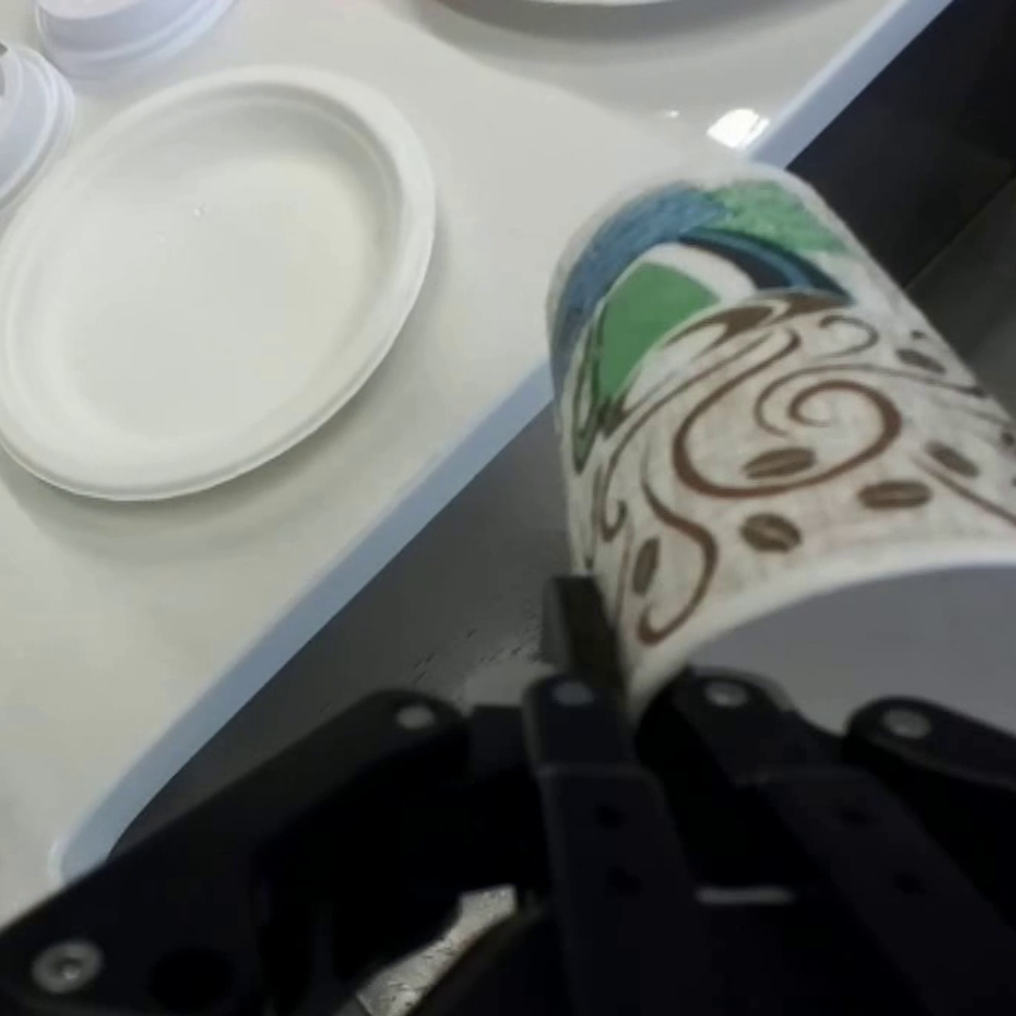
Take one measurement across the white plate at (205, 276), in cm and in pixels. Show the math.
True size ~ 15.1 cm
Edge pixels: (1, 443), (406, 123)
Apparent size = sqrt((406 - 1)**2 + (443 - 123)**2) = 516 px
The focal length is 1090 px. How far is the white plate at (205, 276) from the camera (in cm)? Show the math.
Distance from the camera = focal length * true size / apparent size = 1090 * 15.1 / 516 = 31.9 cm
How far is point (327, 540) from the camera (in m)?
0.284
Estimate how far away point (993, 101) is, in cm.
39.3
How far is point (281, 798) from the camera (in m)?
0.107
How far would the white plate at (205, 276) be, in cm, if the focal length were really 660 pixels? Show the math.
Distance from the camera = focal length * true size / apparent size = 660 * 15.1 / 516 = 19.3 cm
